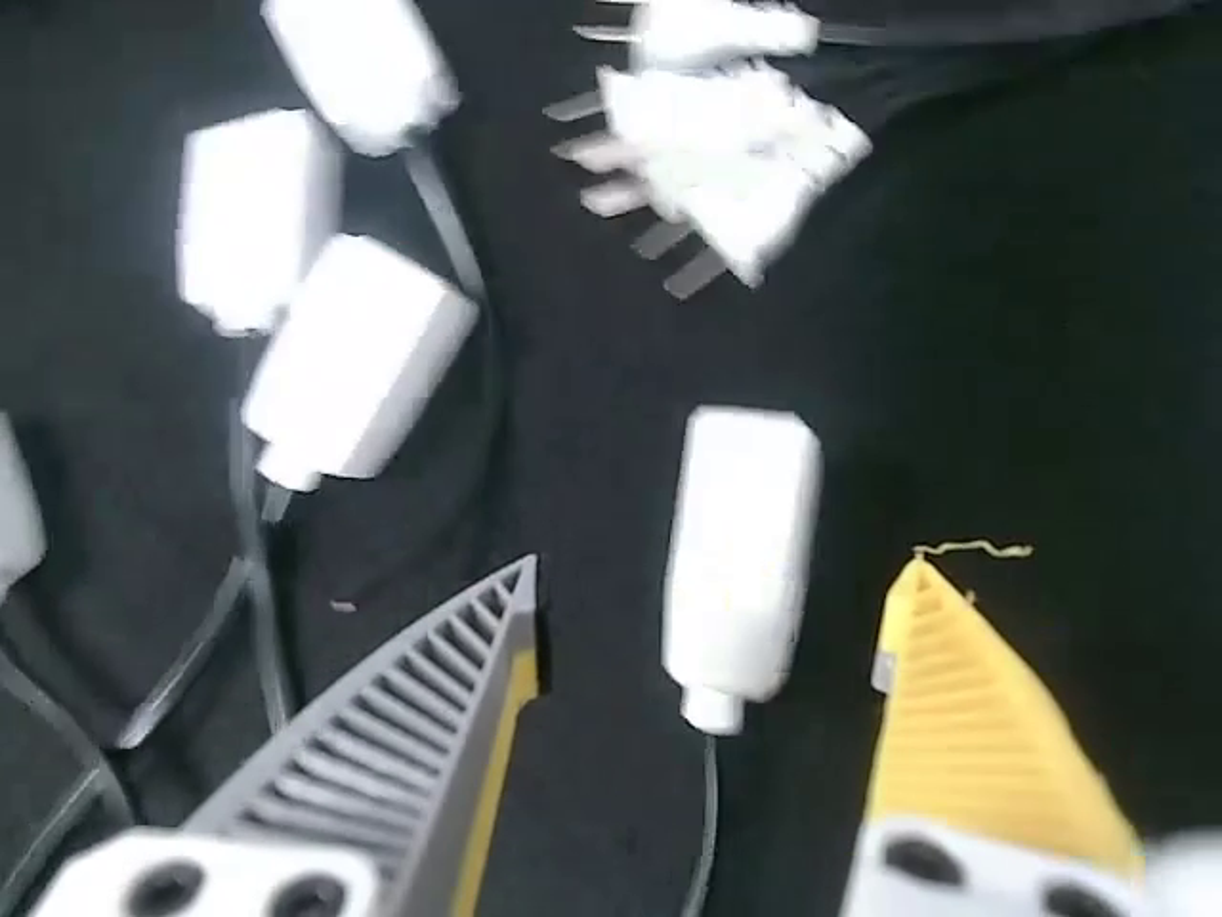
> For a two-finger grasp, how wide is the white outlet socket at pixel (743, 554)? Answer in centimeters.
2.8 cm
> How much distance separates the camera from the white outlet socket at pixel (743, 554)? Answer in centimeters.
16.7 cm
